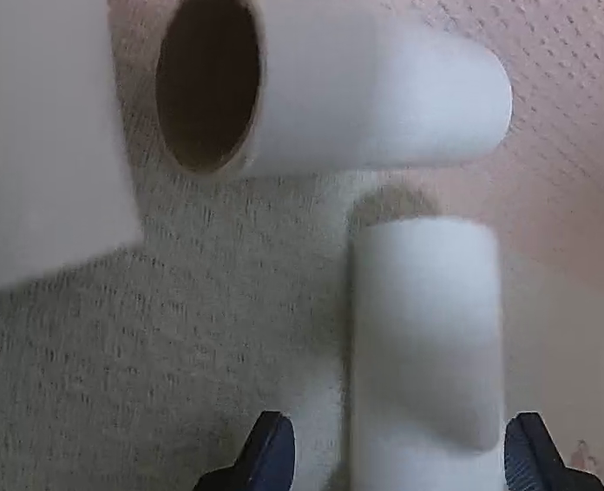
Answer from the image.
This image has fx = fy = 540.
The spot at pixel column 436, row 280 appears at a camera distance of 13.8 centimetres.
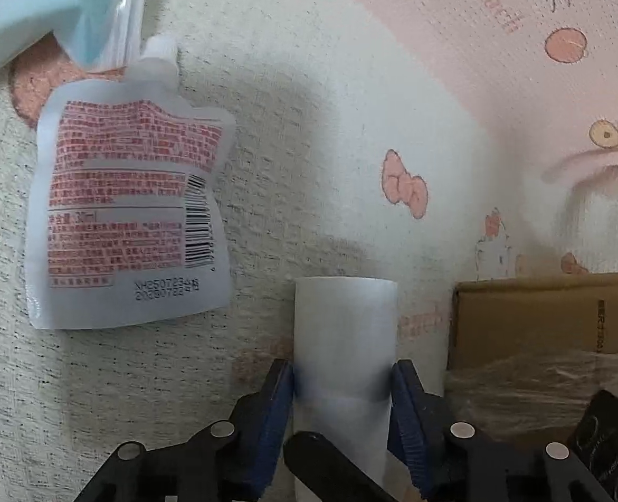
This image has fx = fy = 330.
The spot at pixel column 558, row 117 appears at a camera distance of 33.7 centimetres.
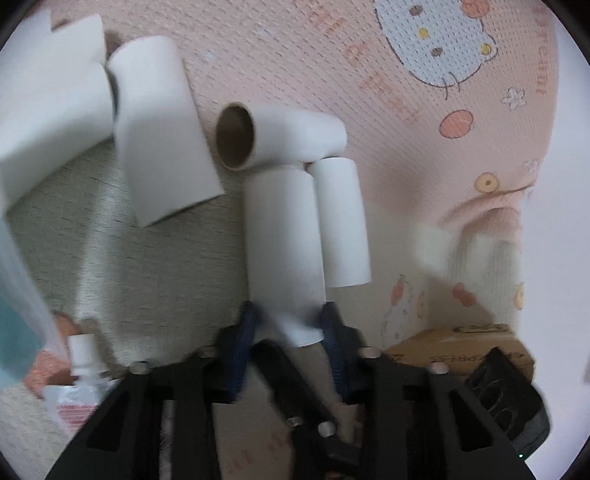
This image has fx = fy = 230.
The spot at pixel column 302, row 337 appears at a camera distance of 11.8 centimetres.
